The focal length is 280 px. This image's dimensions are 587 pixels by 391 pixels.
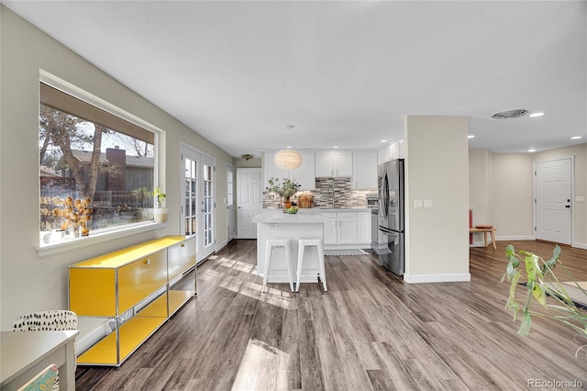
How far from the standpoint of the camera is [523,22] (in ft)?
6.07

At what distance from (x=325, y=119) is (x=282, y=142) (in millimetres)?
1830

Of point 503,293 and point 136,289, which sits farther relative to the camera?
point 503,293

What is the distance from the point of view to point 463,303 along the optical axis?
10.4 feet

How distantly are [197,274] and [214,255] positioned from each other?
1.37 meters

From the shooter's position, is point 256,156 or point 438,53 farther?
point 256,156

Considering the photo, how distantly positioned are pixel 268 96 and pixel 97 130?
170 cm

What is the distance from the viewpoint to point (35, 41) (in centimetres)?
186

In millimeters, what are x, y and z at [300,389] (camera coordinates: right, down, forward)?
(44, 1255, 1804)

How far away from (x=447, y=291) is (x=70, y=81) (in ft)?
14.6

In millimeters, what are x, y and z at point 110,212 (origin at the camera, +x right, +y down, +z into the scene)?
(-1791, 166, 2729)

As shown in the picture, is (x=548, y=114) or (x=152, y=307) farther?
(x=548, y=114)

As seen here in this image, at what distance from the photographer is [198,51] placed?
216 centimetres

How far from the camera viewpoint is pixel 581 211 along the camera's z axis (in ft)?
20.2

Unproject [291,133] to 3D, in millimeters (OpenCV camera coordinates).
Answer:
(-40, -1092, 4918)

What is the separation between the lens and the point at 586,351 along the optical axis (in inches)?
90.0

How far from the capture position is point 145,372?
199cm

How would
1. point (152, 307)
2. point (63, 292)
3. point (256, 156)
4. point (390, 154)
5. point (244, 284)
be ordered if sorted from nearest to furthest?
point (63, 292) < point (152, 307) < point (244, 284) < point (390, 154) < point (256, 156)

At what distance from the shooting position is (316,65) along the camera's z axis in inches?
94.5

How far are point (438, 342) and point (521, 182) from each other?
6903mm

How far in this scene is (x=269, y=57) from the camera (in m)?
2.25

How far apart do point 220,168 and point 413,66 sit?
16.0 ft

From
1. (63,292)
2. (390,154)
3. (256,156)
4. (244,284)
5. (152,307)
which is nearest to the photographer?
(63,292)
